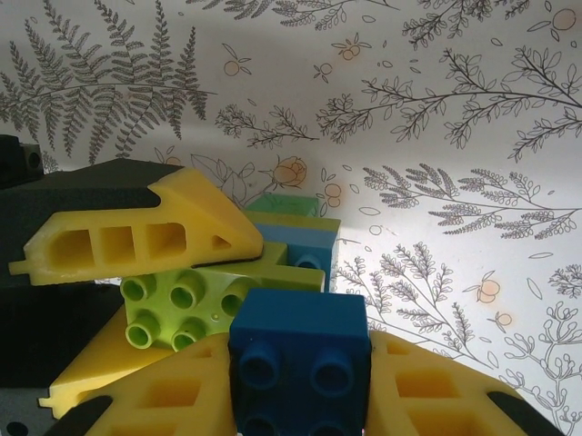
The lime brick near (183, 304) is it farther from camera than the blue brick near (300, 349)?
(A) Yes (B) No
A
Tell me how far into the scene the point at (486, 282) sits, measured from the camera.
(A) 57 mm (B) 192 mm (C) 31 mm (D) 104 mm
B
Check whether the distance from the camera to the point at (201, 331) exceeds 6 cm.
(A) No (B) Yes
B
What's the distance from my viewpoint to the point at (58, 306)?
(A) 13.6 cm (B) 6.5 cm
A
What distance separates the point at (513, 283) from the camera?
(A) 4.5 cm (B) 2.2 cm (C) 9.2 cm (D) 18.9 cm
D
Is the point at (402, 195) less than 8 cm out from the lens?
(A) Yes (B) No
B
